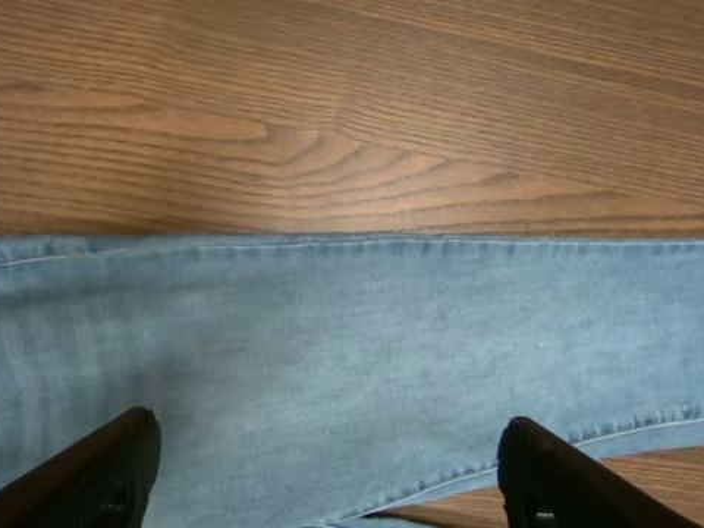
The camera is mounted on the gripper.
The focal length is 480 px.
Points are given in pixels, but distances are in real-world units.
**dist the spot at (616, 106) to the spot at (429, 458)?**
roughly 30.3 cm

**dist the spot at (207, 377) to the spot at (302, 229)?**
roughly 12.1 cm

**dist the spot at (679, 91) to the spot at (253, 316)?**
roughly 37.1 cm

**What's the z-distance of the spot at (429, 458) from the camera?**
roughly 35.4 cm

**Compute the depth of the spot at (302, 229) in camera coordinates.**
roughly 33.1 cm

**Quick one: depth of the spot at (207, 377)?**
roughly 32.3 cm

